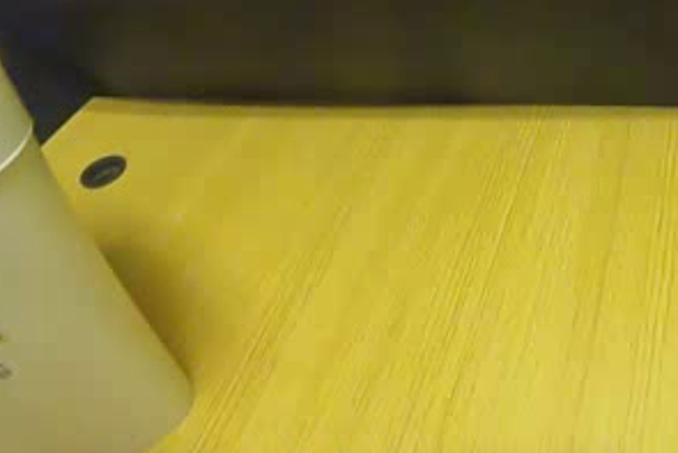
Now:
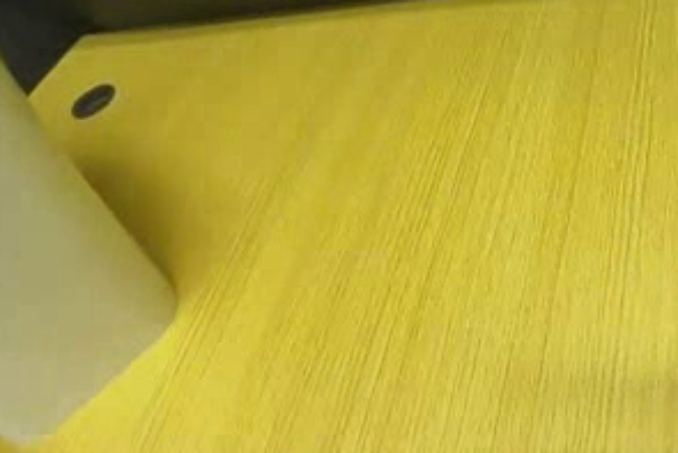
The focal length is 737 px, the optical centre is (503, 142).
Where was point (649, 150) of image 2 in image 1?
[670, 279]
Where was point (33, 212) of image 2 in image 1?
[64, 308]
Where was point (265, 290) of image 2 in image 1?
[284, 393]
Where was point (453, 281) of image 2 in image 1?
[476, 399]
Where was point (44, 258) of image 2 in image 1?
[70, 351]
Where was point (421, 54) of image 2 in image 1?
[446, 160]
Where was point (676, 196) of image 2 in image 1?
out of view
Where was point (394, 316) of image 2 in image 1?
[416, 429]
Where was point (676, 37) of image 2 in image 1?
out of view
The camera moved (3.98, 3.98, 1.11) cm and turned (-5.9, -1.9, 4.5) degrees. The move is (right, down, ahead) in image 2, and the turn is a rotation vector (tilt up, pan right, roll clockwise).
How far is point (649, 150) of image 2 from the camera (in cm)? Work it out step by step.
Same point in image 1: (670, 279)
Lens distortion: too large to triangulate
Depth ≈ 48.1 cm
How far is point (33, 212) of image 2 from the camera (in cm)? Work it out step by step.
Same point in image 1: (64, 308)
Lens distortion: too large to triangulate
Depth ≈ 34.6 cm
